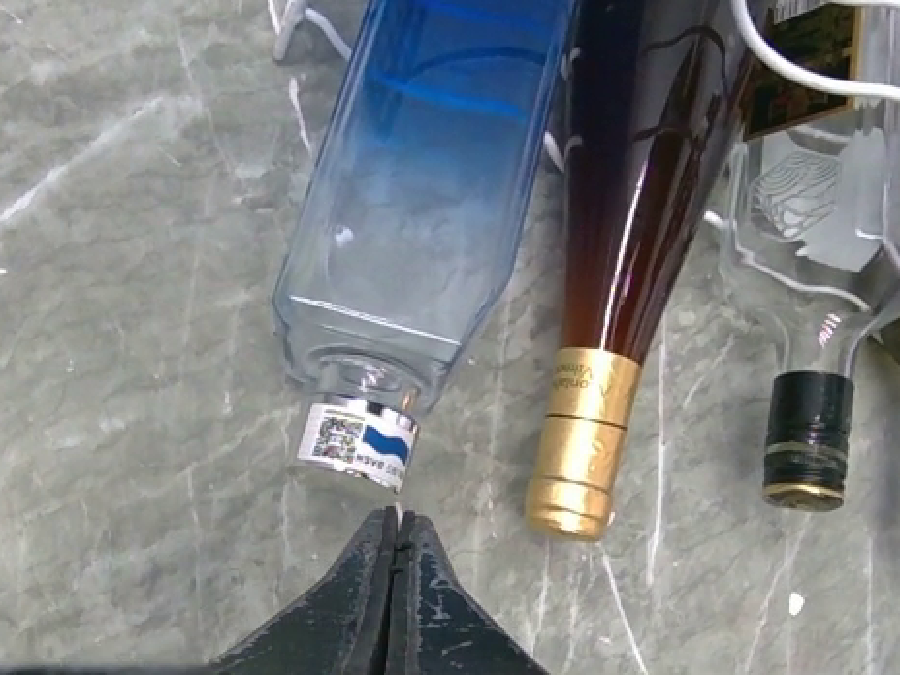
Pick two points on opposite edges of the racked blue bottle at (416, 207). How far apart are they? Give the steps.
Physical size ~ 6.0 cm
Opposite edges: (315, 174), (519, 241)
Size in pixels = sqrt((519 - 315)**2 + (241 - 174)**2) = 215 px
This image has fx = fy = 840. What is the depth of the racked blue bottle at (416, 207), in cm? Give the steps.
Distance from the camera = focal length * physical size / size in pixels = 840 * 6.0 / 215 = 23.4 cm
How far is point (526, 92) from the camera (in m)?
0.244
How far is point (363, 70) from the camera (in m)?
0.237
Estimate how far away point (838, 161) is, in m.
0.327
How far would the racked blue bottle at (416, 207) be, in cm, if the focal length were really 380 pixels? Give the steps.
Distance from the camera = focal length * physical size / size in pixels = 380 * 6.0 / 215 = 10.6 cm
